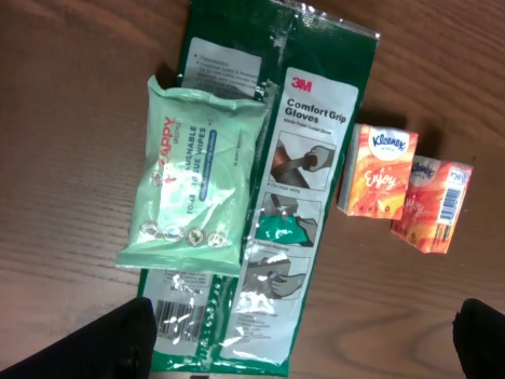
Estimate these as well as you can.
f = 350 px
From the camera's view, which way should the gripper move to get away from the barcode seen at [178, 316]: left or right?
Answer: Right.
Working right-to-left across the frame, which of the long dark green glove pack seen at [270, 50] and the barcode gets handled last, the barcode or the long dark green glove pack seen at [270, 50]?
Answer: The barcode.
